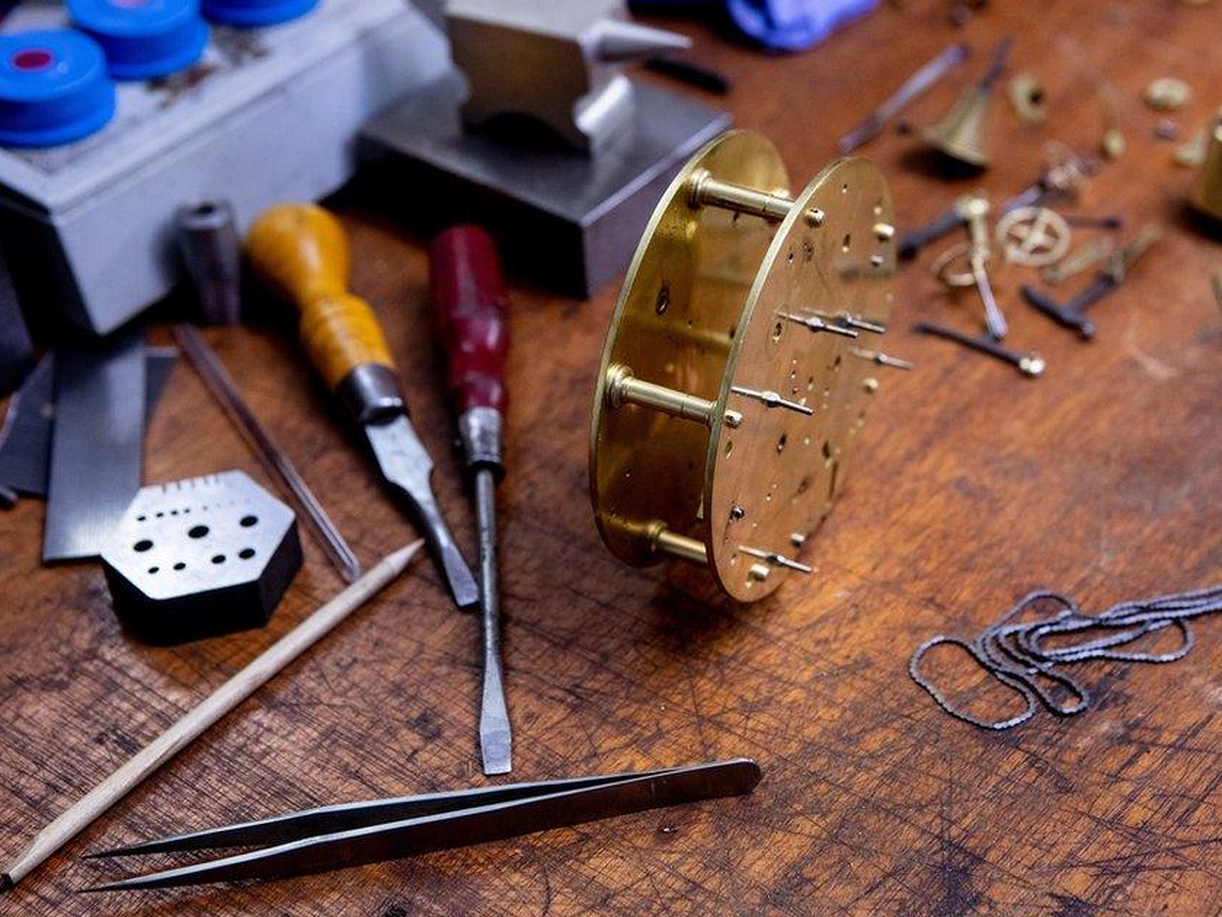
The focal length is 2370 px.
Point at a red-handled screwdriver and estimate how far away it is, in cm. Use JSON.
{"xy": [477, 430], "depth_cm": 60.2}
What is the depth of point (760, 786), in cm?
53.3
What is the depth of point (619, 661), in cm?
56.1
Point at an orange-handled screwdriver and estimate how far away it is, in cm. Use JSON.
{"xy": [355, 363], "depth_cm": 61.4}
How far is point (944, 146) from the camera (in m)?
0.71
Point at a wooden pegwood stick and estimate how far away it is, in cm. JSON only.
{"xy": [205, 713], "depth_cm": 54.3}
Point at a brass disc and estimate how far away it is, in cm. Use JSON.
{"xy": [806, 371], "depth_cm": 55.2}
